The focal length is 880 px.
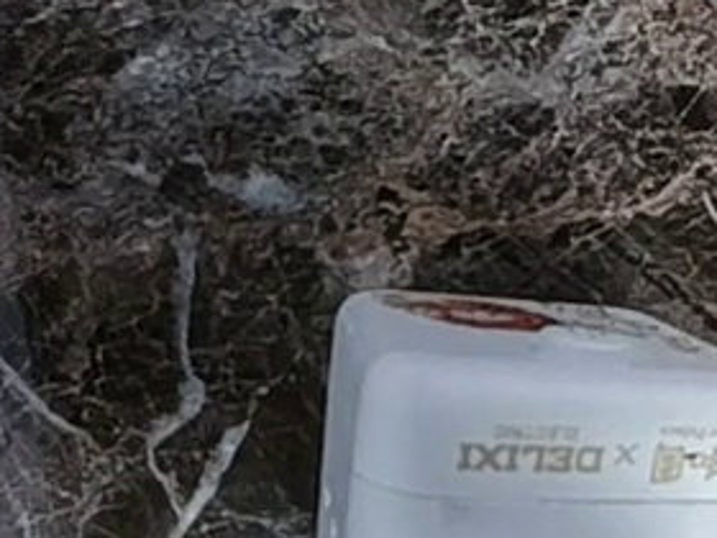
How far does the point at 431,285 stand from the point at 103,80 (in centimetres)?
6.6

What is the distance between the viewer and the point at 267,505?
0.504ft

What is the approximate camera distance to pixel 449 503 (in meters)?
0.10

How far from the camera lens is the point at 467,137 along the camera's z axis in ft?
0.48

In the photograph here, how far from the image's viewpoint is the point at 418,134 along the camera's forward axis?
147 millimetres

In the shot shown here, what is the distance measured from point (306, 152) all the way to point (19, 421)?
0.07 metres

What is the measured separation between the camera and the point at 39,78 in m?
0.14

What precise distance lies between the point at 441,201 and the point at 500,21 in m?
0.03

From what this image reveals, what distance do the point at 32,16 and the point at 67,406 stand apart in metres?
0.07

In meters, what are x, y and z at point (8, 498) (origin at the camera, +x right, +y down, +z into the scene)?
(-0.064, 0.041, 0.149)

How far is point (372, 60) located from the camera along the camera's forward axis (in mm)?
145

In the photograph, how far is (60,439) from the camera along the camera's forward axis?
148mm

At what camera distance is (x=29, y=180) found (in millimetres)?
142

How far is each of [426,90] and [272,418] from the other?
0.06 meters

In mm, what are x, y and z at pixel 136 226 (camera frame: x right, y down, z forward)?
(-37, -7, 145)

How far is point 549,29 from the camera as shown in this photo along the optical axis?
0.481 feet

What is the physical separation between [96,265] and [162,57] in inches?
1.43

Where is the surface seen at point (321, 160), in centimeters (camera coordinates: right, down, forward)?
(-0.6, -1.8, 14.6)
